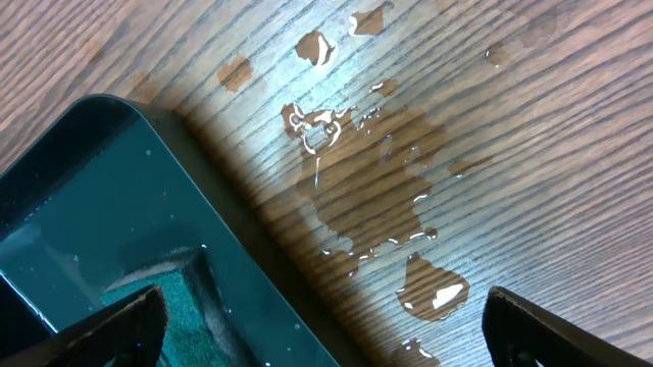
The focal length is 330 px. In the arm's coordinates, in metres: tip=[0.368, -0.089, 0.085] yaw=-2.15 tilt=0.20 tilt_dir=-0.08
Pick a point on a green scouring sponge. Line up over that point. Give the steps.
Green scouring sponge: at (202, 342)
Where the gripper would land: (340, 204)
Offset right in the image ~ -0.073 m
Offset up in the image ~ -0.073 m
Image right, in the arm's axes = (cos(yaw), sin(yaw)) = (cos(-2.15), sin(-2.15)) = (-0.547, -0.837)
Image up, in the arm's axes = (-sin(yaw), cos(yaw)) = (0.837, -0.547)
Move = offset right * image right + offset up * image up = -0.073 * (-0.547, -0.837) + (-0.073) * (0.837, -0.547) = (-0.021, 0.101) m
Goal = tip + move = (0.368, -0.089) + (-0.021, 0.101) = (0.347, 0.012) m
Distance to move = sqrt((-0.021)**2 + 0.101**2) = 0.103 m
Already lined up (within 0.02 m)? 0.103 >= 0.02, so no
